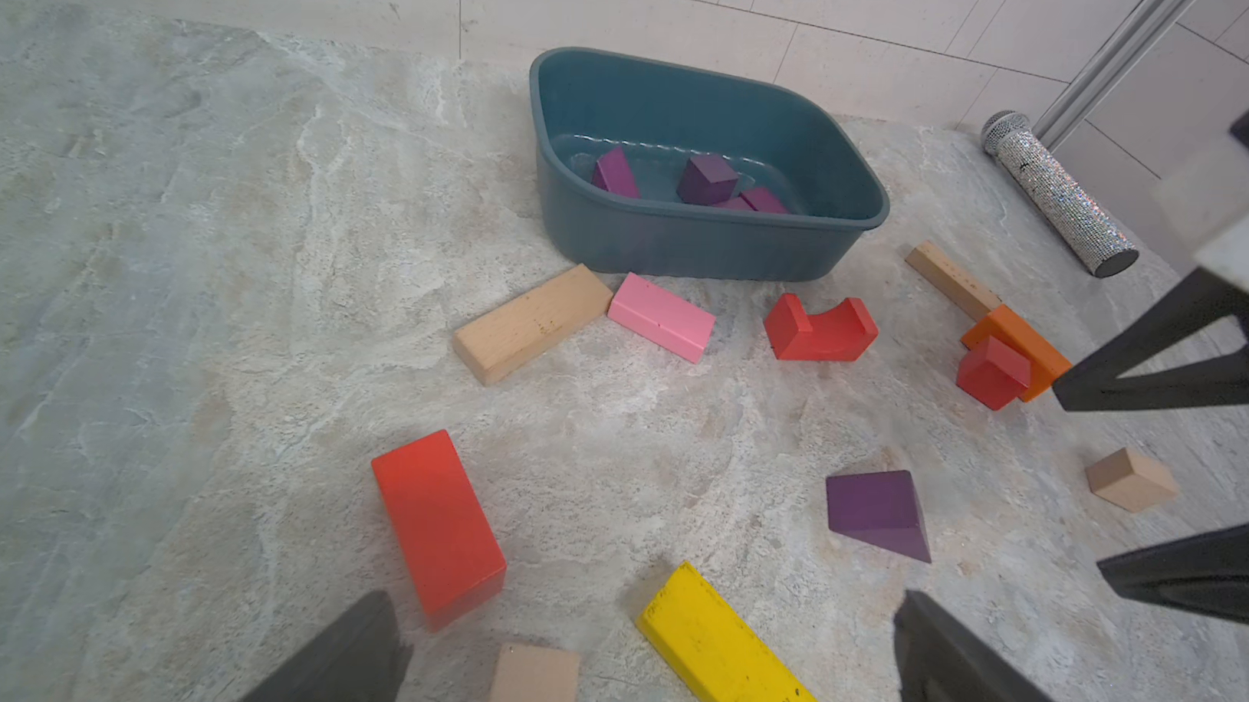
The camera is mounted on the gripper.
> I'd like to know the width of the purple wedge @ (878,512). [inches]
Approx. 1.8 in
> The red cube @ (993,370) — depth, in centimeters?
Approx. 35.0 cm
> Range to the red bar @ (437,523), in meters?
Approx. 0.198 m
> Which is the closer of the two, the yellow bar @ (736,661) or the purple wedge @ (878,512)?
The yellow bar
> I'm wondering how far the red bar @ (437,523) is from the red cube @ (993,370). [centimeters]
Approx. 35.0 cm
